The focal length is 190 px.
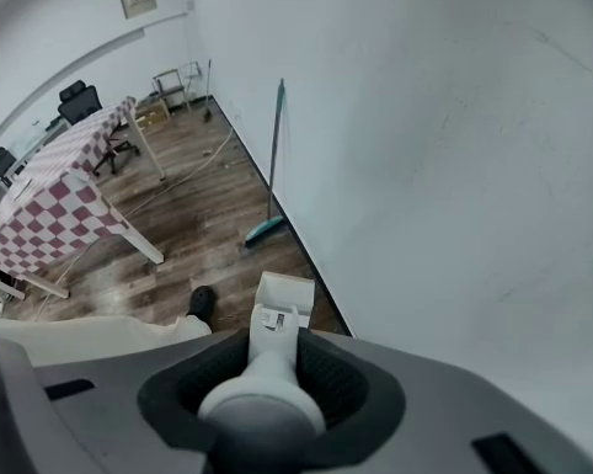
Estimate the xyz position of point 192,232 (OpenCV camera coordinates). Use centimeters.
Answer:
(-67.3, -3.4, 109.4)

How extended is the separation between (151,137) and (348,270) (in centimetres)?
279.7

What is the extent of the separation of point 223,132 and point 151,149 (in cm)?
88.9

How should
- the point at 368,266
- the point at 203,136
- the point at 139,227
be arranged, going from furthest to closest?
the point at 203,136
the point at 139,227
the point at 368,266

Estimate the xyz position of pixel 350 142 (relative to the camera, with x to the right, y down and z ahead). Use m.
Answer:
(0.128, -0.221, 0.406)

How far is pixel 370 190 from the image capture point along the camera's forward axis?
0.41 m

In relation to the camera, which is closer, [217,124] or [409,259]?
[409,259]

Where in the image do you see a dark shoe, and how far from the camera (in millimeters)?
(199, 302), 812 millimeters

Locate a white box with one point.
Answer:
[284, 299]

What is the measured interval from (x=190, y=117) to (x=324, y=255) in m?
2.71

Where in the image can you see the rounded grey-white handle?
(261,403)

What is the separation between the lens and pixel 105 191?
4.290 feet

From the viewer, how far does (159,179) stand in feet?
4.52

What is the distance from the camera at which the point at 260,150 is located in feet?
3.72

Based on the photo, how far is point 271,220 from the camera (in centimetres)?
103.8

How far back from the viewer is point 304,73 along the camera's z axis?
427mm

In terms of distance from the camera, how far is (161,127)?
6.569 feet

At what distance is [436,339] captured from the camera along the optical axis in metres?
0.34

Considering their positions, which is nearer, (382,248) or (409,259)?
(409,259)

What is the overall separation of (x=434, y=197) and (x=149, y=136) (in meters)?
3.02
